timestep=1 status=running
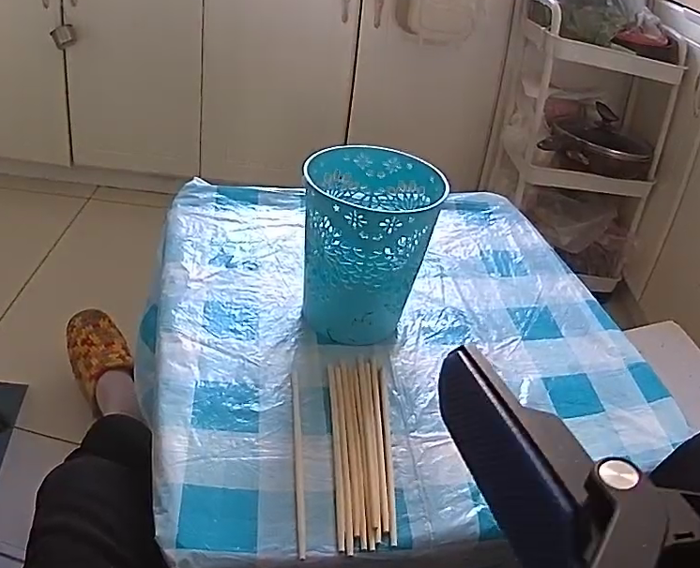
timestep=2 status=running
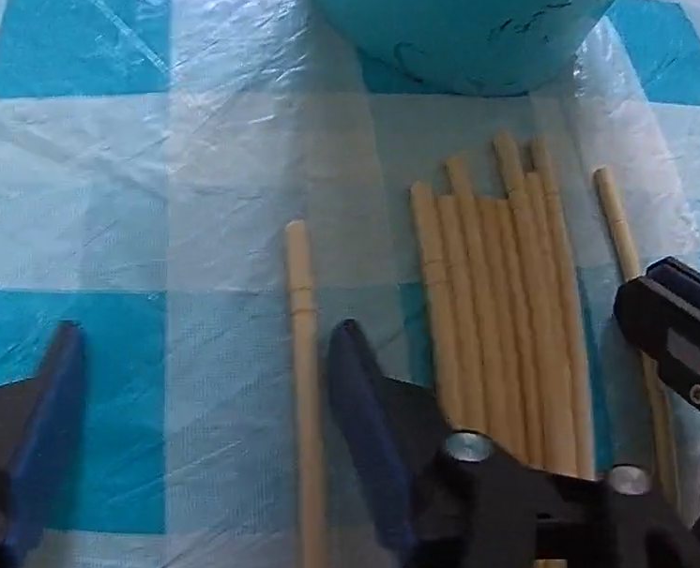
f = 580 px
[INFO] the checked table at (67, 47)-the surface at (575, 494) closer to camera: the surface at (575, 494)
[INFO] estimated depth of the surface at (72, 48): 142 millimeters
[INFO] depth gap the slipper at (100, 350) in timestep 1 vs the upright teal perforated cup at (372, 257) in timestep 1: 401 millimeters
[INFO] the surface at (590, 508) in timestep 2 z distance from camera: 82 millimeters
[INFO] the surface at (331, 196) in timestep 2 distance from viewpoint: 145 millimeters
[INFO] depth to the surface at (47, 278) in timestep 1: 1163 millimeters
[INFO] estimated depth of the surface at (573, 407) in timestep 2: 138 millimeters
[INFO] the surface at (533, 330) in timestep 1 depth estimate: 614 millimeters
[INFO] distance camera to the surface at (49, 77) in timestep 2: 138 millimeters
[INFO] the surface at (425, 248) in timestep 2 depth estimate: 144 millimeters
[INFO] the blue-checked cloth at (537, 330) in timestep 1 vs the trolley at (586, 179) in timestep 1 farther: the trolley
